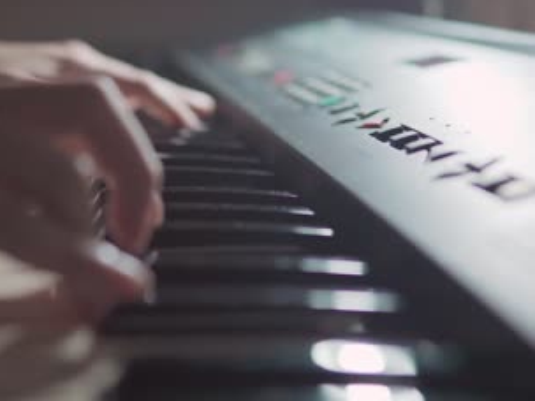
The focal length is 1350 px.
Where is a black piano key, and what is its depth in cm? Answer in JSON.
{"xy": [293, 357], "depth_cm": 35.5}
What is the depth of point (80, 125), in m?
0.43
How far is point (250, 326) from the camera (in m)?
0.37
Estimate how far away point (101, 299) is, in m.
0.38
